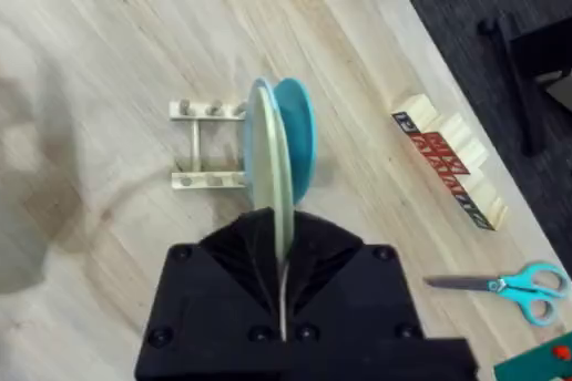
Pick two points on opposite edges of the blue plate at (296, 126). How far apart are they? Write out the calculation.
Real size ≈ 9.6 cm
Edge pixels: (288, 78), (309, 185)
Apparent size = √((309 - 288)² + (185 - 78)²) = 109 px
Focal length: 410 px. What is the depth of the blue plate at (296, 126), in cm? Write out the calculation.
Depth = focal length × real size / apparent size = 410 × 9.6 / 109 = 36.1 cm
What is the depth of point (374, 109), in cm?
45.4
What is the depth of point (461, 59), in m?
1.479
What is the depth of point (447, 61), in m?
1.468
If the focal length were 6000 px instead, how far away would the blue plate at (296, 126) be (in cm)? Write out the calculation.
Depth = focal length × real size / apparent size = 6000 × 9.6 / 109 = 528.4 cm
